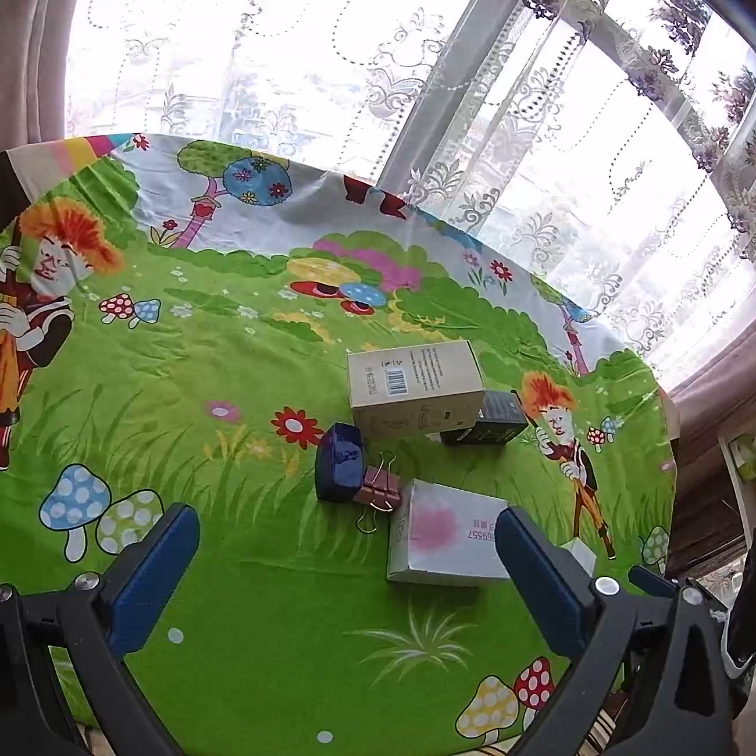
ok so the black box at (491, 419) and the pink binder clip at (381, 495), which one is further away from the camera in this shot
The black box.

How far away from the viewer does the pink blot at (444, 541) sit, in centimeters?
22.0 centimeters.

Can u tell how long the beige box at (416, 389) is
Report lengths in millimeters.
96 millimeters.

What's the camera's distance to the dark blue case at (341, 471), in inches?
9.1 inches.

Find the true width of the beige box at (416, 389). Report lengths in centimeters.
6.8 centimeters.

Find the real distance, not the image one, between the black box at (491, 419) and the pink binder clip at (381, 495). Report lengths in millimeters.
125 millimeters.

